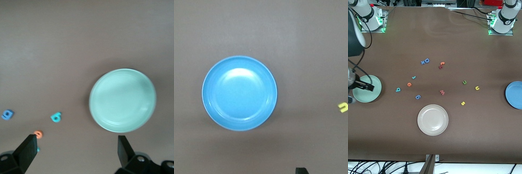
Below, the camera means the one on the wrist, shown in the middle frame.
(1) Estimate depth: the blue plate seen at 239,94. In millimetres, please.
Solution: Roughly 560 mm
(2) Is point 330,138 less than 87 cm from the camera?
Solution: Yes
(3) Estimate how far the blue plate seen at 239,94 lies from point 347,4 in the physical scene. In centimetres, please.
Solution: Roughly 37.0 cm
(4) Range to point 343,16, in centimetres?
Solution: Roughly 56.3 cm
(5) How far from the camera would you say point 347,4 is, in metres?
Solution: Roughly 0.562 m
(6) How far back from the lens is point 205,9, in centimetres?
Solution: Roughly 54.5 cm
